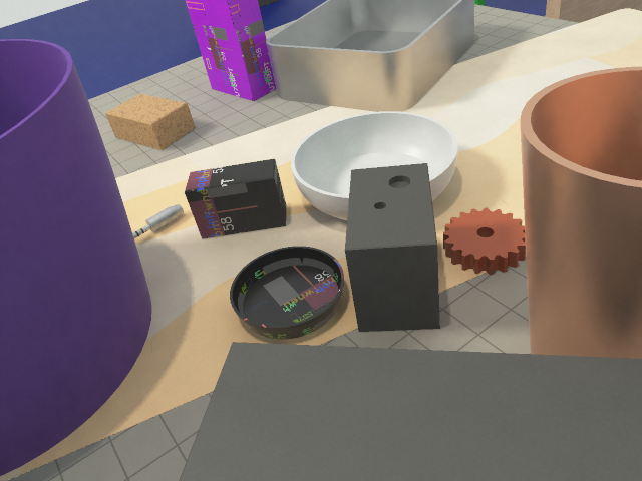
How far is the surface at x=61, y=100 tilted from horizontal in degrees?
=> 87 degrees.
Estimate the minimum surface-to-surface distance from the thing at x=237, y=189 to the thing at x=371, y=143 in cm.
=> 0.8 cm.
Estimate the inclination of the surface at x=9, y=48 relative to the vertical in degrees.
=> 3 degrees.
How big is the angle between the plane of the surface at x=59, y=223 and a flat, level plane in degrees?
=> 85 degrees.
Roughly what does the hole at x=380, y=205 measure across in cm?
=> 0.5 cm.
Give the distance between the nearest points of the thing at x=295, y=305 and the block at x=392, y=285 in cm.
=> 0.6 cm.
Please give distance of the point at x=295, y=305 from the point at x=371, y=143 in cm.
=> 14.7 cm.
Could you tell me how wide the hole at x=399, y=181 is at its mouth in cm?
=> 1.0 cm.
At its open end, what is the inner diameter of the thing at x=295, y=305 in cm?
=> 5.4 cm.
